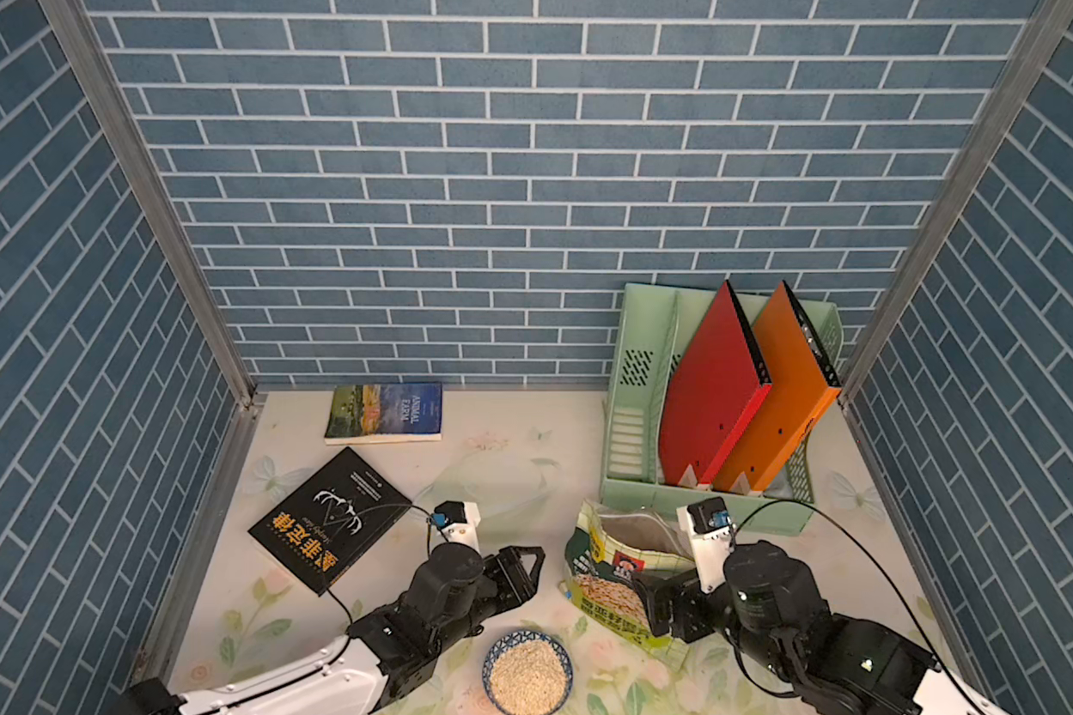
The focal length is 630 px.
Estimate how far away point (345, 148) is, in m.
0.91
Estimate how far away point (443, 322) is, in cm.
114.5
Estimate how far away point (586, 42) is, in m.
0.80
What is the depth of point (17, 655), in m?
0.70
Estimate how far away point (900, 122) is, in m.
0.89
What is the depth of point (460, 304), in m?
1.12
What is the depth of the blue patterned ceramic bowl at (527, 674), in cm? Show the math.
Edges: (483, 674), (571, 674)
True size ≈ 11.7 cm
Size in the image = 571 - 483 = 88 px
Depth = focal length × true size / size in the image = 630 × 11.7 / 88 = 83.8 cm
